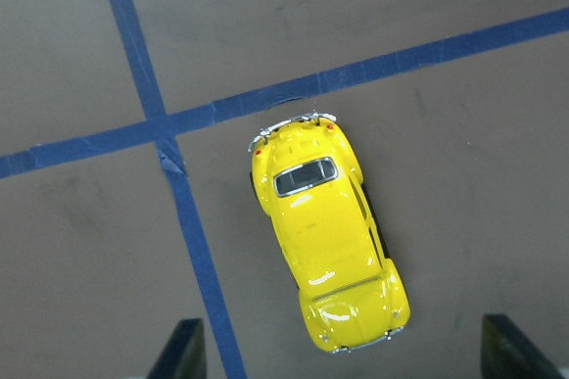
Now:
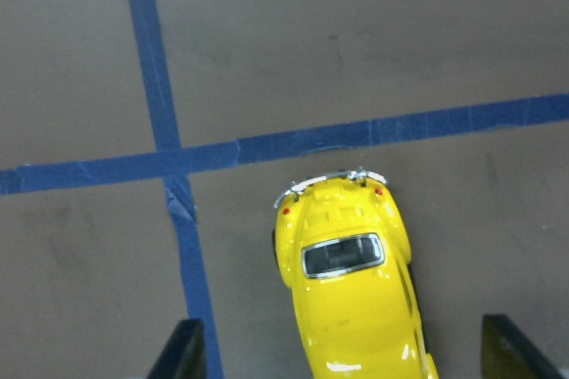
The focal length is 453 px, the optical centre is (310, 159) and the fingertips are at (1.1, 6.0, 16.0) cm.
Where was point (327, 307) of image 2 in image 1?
[296, 216]
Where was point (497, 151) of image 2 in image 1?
[423, 86]
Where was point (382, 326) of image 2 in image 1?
[342, 226]
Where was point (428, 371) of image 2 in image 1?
[390, 271]
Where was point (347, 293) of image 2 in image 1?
[311, 203]
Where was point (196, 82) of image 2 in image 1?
[172, 59]
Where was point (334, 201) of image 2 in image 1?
[295, 138]
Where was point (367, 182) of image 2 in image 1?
[320, 121]
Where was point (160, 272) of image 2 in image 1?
[161, 221]
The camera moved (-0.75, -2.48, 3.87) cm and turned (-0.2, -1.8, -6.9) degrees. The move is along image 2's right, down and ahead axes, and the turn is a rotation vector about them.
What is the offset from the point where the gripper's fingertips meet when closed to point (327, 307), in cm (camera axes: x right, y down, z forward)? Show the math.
Match in image 1: (296, 216)
Lens distortion: small
Corrected for the turn = (296, 216) rotated by (0.2, 1.8, 6.9) degrees = (304, 213)
Disparity in y = 213 - 307 = -94 px
Pixels from centre = 213 - 159 = 54 px
Depth = (focal length × move down - pixels from centre × move ahead) / disparity = (453 × (-2.48) - 54 × 3.87) / (-94) = (-1123.44 - 208.98) / (-94) = -1332.42 / (-94) = 14.2 cm
Right of the camera = (x - centre x) × depth / focal length = (327 - 310) × 14.2 / 453 = 0.5 cm
Down from the camera = (y - centre y) × depth / focal length = (307 - 159) × 14.2 / 453 = 4.6 cm
Offset = (right, down, depth) - fingertips = (0.5, 4.6, 14.2) - (1.1, 6.0, 16.0) = (-0.6, -1.4, -1.8) cm
Between the fingers? maybe
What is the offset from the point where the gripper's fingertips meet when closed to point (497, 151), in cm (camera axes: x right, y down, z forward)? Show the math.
Match in image 1: (423, 86)
Lens distortion: small
Corrected for the turn = (423, 86) rotated by (0.2, 1.8, 6.9) degrees = (446, 99)
Disparity in y = 99 - 151 = -52 px
Pixels from centre = 99 - 159 = -60 px
Depth = (focal length × move down - pixels from centre × move ahead) / disparity = (453 × (-2.48) - (-60) × 3.87) / (-52) = (-1123.44 - (-232.2)) / (-52) = -891.24 / (-52) = 17.1 cm
Right of the camera = (x - centre x) × depth / focal length = (497 - 310) × 17.1 / 453 = 7.1 cm
Down from the camera = (y - centre y) × depth / focal length = (151 - 159) × 17.1 / 453 = -0.3 cm
Offset = (right, down, depth) - fingertips = (7.1, -0.3, 17.1) - (1.1, 6.0, 16.0) = (6.0, -6.3, 1.1) cm
Between the fingers? no
